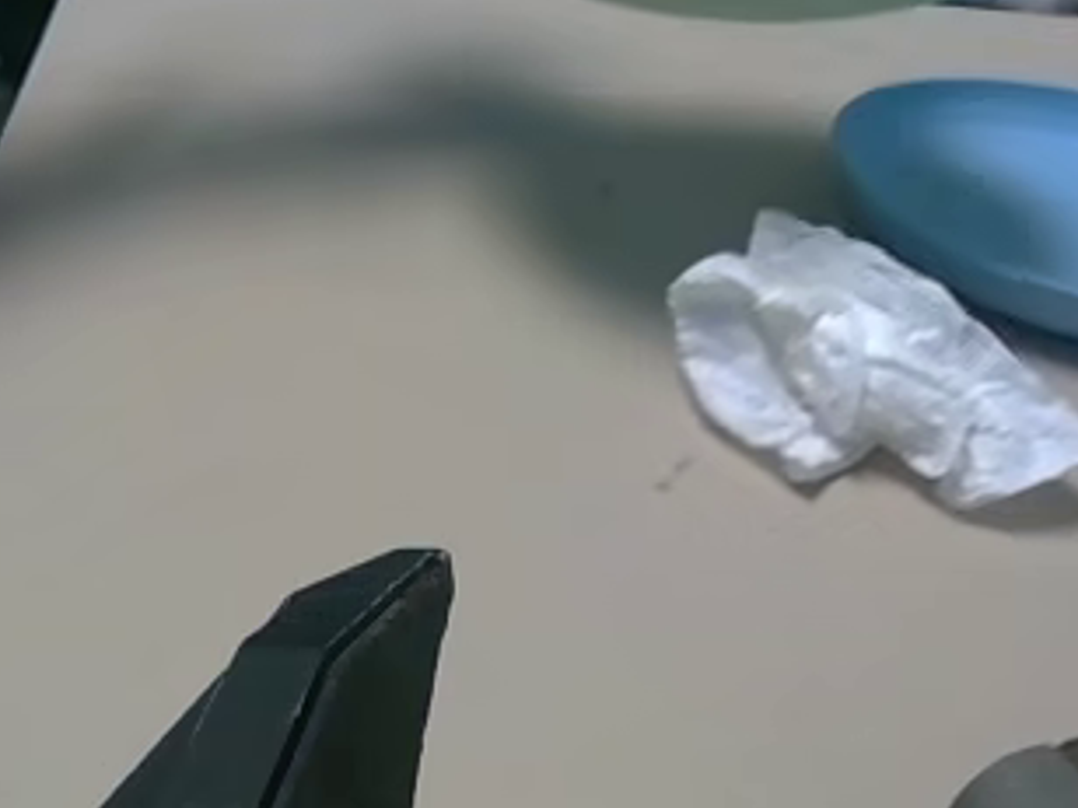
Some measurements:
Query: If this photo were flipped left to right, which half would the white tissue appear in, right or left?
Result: left
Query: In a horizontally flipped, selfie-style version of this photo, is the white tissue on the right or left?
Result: left
